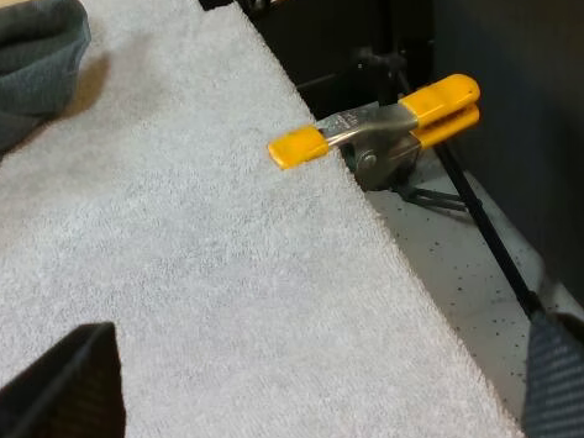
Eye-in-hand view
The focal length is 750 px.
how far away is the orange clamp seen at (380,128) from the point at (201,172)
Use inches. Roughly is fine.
My estimate is 4in.

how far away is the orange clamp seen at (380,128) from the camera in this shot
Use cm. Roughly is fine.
I'd estimate 45cm.

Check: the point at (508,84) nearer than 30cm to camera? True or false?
false

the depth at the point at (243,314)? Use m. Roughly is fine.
Around 0.37m.

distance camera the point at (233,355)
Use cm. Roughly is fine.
Depth: 35cm.

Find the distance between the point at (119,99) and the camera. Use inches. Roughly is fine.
That's 19in.

